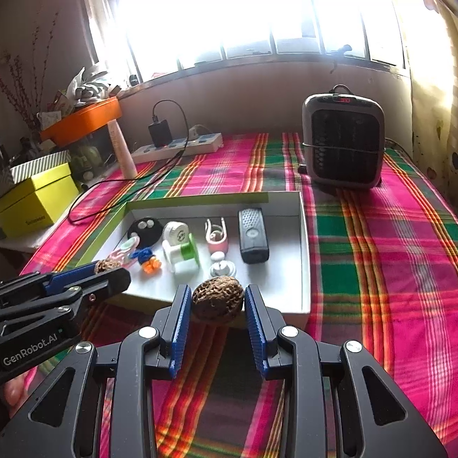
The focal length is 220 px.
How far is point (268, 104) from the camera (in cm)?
50.2
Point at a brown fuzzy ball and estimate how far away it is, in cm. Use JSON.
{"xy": [217, 299], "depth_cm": 11.0}
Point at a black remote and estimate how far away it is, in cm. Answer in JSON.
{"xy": [255, 250], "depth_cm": 19.5}
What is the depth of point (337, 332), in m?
0.14
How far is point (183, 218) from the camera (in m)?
0.29
